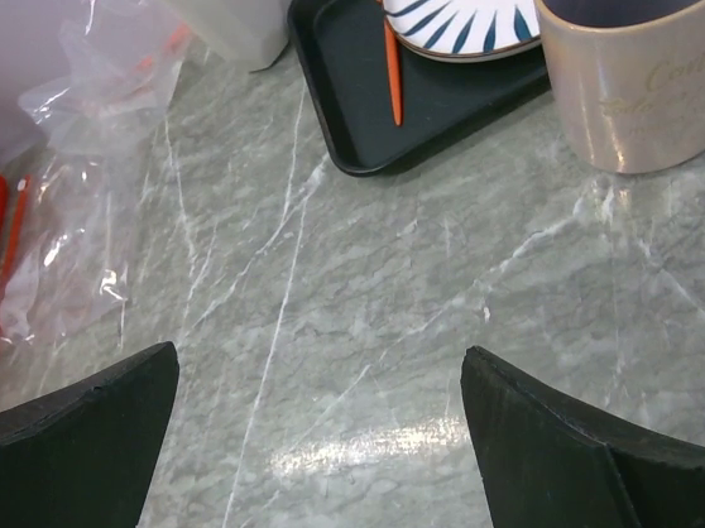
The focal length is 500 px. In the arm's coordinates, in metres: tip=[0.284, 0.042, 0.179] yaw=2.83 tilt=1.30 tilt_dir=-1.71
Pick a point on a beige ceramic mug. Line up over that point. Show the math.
Beige ceramic mug: pixel (633, 90)
Spot straight below the gripper: (481, 420)
Offset right in the image ≈ 0.104 m
Offset up in the image ≈ 0.127 m
Image right, in the arm's axes = (cos(yaw), sin(yaw)) = (cos(2.83), sin(2.83)) = (-0.952, 0.307)
Image up, in the arm's axes = (-sin(yaw), cos(yaw)) = (-0.307, -0.952)
Move = offset right * image right + offset up * image up = 0.104 * (-0.952, 0.307) + 0.127 * (-0.307, -0.952) = (-0.138, -0.089) m
Goal = tip + move = (0.284, 0.042) + (-0.138, -0.089) = (0.146, -0.047) m
Length of the move = sqrt((-0.138)^2 + (-0.089)^2) = 0.164 m
Already lined up (within 0.02 m)? 0.164 >= 0.02, so no
